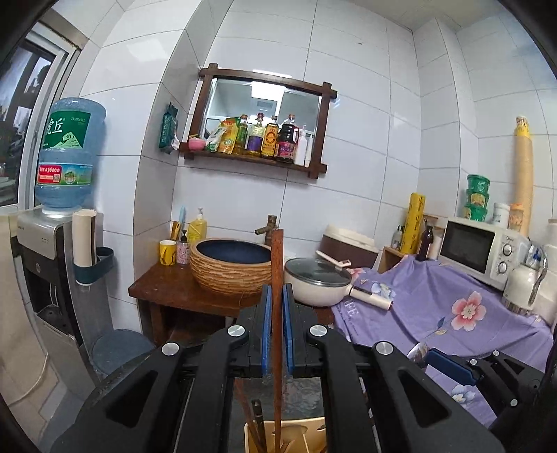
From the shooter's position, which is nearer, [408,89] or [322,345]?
[322,345]

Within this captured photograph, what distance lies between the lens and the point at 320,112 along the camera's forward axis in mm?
1013

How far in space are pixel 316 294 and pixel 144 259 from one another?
2.348 feet

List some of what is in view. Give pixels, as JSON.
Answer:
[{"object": "upright chopstick", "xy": [276, 278]}]

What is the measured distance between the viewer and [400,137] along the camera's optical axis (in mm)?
1121

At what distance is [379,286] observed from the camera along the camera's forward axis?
0.777m

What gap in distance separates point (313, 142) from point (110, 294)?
123.7cm

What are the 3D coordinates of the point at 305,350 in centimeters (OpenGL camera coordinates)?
(1.0, -4.2, -6.8)

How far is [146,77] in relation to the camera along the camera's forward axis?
542 millimetres

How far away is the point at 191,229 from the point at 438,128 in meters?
1.600

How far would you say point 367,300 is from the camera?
73.7cm

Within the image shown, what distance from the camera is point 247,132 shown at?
963 mm

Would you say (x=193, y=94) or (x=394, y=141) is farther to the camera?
(x=394, y=141)

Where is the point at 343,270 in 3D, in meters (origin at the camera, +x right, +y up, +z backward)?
(0.278, -0.154, -0.874)

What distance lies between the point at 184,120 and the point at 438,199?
1.500 m

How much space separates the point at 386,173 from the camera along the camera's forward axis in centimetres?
115.8

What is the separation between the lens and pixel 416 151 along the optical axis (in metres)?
1.153

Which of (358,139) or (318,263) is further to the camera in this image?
(358,139)
